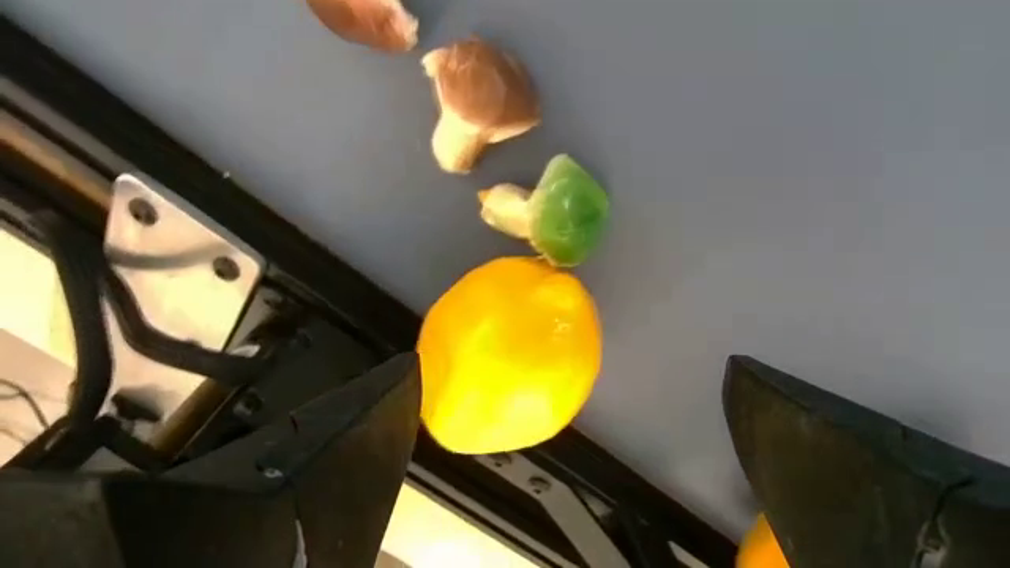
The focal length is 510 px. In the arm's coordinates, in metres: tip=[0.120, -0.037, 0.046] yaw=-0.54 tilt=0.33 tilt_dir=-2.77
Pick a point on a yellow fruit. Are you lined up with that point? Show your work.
Yellow fruit: at (510, 347)
Where the gripper would land: (569, 314)
Error right in the image ≈ -0.013 m
Error up in the image ≈ -0.007 m
Image right, in the arm's axes = (cos(yaw), sin(yaw)) = (cos(-0.54), sin(-0.54)) = (0.858, -0.514)
Image up, in the arm's axes = (-sin(yaw), cos(yaw)) = (0.514, 0.858)
Move = error right × image right + error up × image up = -0.013 × (0.858, -0.514) + (-0.007) × (0.514, 0.858) = (-0.015, 0.001) m
Target = tip + move = (0.120, -0.037) + (-0.015, 0.001) = (0.105, -0.036) m
Distance to move = √((-0.015)² + 0.001²) = 0.015 m
Lined up (within 0.02 m)? 0.015 < 0.02, so yes
